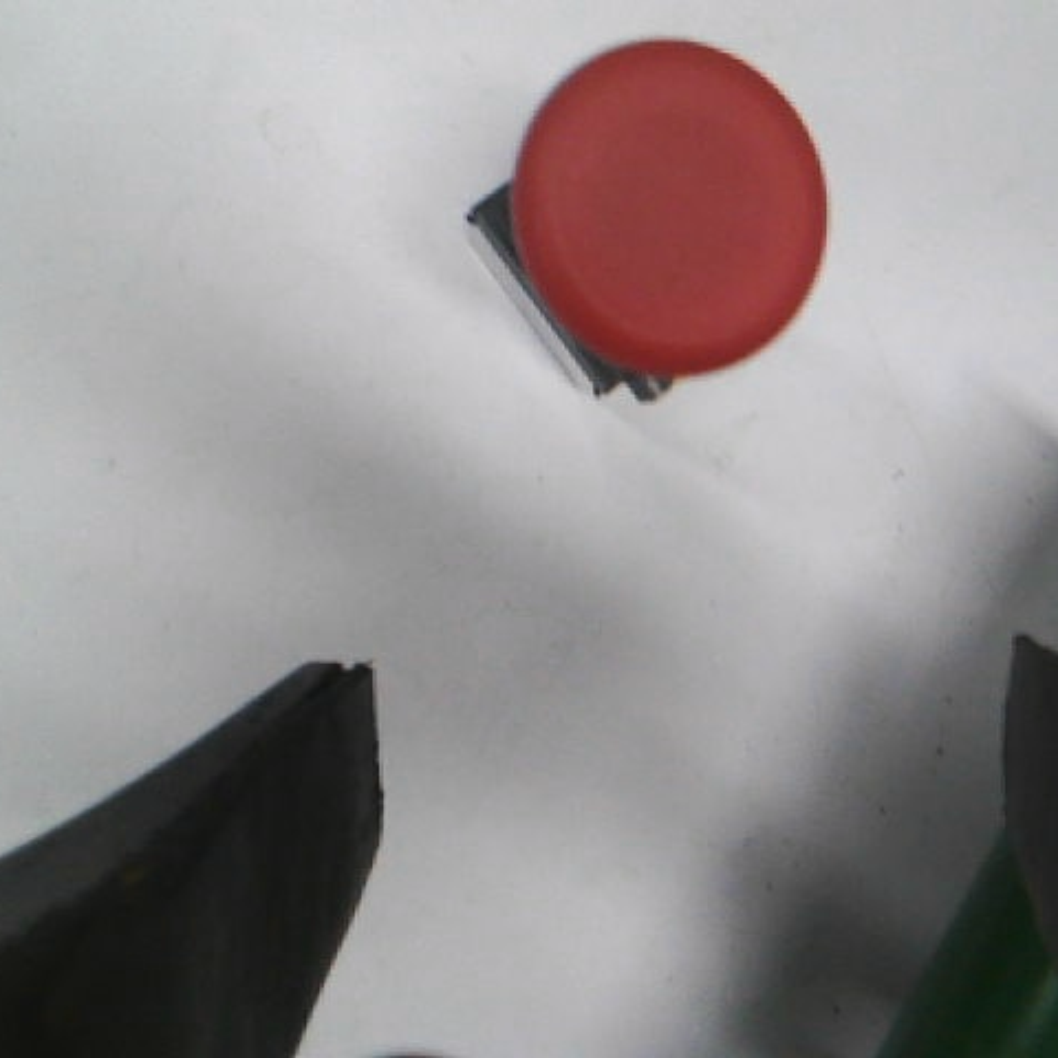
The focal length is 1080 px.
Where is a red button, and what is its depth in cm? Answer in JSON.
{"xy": [668, 177], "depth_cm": 12.6}
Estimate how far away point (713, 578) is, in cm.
21.0
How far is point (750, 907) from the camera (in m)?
0.22
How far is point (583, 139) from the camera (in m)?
0.12
